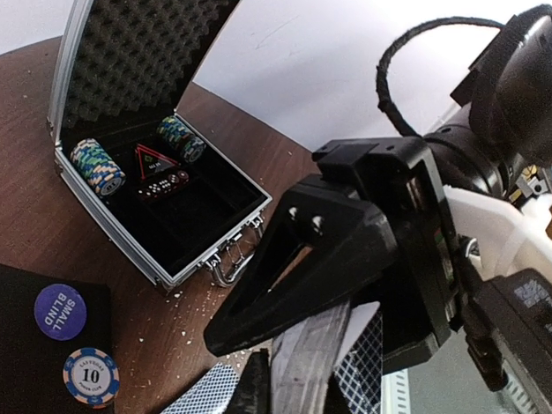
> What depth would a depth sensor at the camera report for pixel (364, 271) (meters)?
Close to 0.088 meters.
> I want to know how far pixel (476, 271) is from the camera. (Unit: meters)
It's roughly 0.095 meters from the lens.
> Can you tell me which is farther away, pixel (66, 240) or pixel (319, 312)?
Pixel (66, 240) is the more distant one.
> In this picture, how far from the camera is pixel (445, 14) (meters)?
0.460 meters from the camera.
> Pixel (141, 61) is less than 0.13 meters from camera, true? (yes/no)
No.
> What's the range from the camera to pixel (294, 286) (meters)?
Looks like 0.090 meters.
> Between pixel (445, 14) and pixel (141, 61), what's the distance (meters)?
~0.583 meters
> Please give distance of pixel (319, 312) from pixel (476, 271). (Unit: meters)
roughly 0.064 meters
